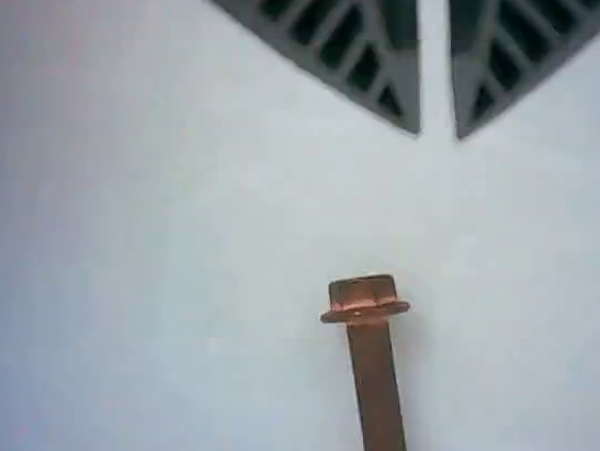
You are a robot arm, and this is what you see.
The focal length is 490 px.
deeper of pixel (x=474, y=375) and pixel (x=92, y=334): Pixel (x=92, y=334).
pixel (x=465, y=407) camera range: 10.4 inches.
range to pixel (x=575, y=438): 10.1 inches.
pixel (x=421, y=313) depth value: 10.8 inches.
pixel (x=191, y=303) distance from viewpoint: 11.8 inches.
